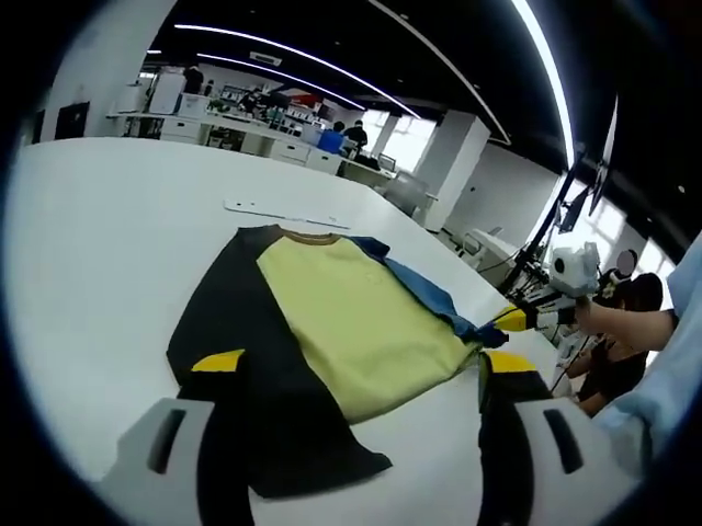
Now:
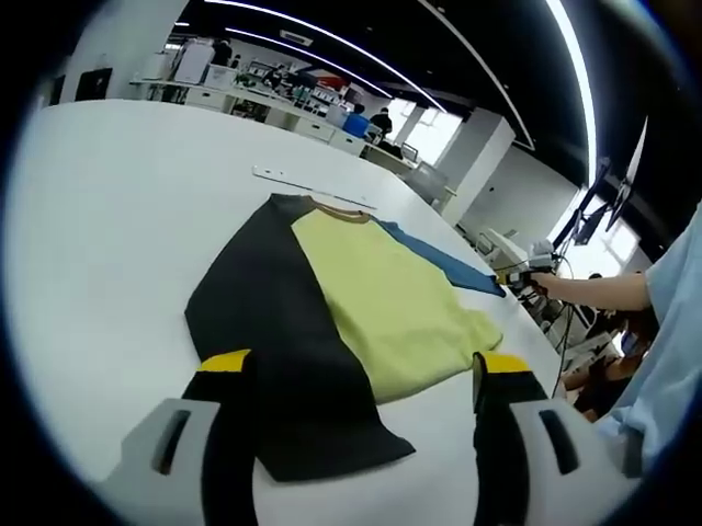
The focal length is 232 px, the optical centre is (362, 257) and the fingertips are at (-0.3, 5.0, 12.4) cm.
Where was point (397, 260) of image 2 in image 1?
[367, 279]
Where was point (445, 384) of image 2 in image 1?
[423, 397]
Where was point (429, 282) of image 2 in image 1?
[400, 298]
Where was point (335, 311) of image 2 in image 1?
[300, 339]
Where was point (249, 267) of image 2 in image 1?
[219, 304]
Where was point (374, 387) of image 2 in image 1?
[343, 409]
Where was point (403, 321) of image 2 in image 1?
[372, 341]
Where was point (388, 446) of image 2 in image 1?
[365, 462]
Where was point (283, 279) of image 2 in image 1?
[251, 312]
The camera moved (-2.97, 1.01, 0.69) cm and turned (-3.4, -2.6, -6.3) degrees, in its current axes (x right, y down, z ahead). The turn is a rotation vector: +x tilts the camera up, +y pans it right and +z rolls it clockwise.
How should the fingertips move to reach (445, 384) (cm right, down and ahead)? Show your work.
Match in image 1: (423, 397)
Lens distortion: too large to triangulate
Depth by eye ≈ 21.0 cm
Right of the camera ≈ 9.0 cm
Down from the camera ≈ 13.7 cm
Offset = (right, down, depth) − fingertips = (9.0, 13.7, 21.0) − (-0.3, 5.0, 12.4) = (9.3, 8.7, 8.6) cm
Is that point where the fingertips would close? no
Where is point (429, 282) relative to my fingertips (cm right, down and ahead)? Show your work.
Match in image 1: (400, 298)
Lens distortion: too large to triangulate
Depth by eye ≈ 36.0 cm
Right of the camera ≈ 10.8 cm
Down from the camera ≈ 4.0 cm
Offset = (right, down, depth) − fingertips = (10.8, 4.0, 36.0) − (-0.3, 5.0, 12.4) = (11.1, -1.0, 23.6) cm
Is that point where the fingertips would close? no
